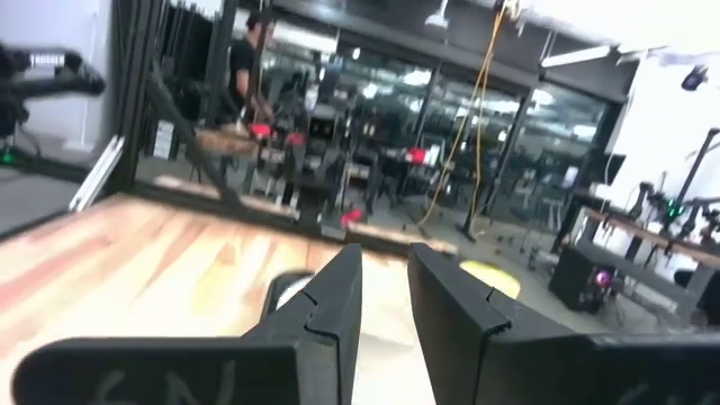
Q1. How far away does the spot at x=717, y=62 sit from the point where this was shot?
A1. Approx. 415.2 cm.

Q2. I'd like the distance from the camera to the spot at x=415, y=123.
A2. Approx. 447.4 cm.

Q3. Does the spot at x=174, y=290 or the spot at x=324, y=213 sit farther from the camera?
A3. The spot at x=324, y=213.

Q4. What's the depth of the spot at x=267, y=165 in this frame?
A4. Approx. 59.4 cm.

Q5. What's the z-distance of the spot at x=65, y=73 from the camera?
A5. Approx. 80.6 cm.

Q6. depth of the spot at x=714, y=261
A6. Approx. 232.9 cm.

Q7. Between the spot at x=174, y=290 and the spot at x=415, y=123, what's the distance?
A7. Approx. 427.5 cm.

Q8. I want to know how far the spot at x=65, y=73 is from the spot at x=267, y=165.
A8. Approx. 59.2 cm.

